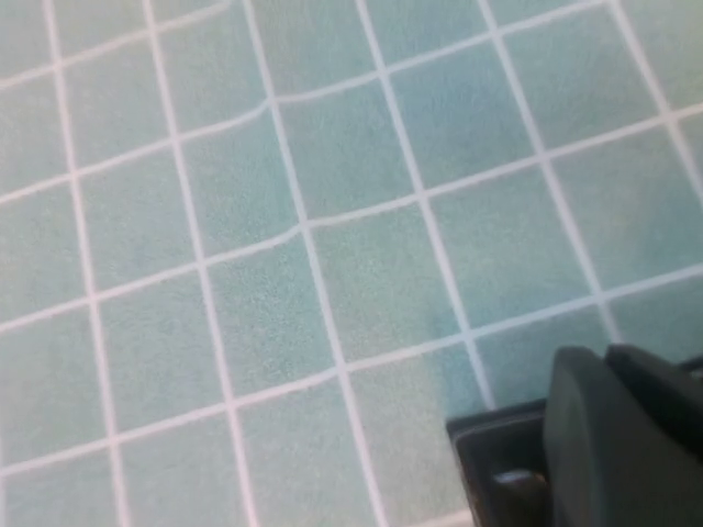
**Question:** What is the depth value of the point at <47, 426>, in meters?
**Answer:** 0.251 meters.

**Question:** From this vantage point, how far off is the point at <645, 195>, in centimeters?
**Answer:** 23.8 centimeters.

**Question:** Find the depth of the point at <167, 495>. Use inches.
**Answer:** 9.2 inches.

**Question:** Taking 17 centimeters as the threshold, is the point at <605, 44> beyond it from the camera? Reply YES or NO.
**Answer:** YES.

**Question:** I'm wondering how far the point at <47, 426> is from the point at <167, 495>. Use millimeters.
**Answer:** 56 millimeters.

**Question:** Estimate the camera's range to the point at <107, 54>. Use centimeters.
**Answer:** 30.3 centimeters.

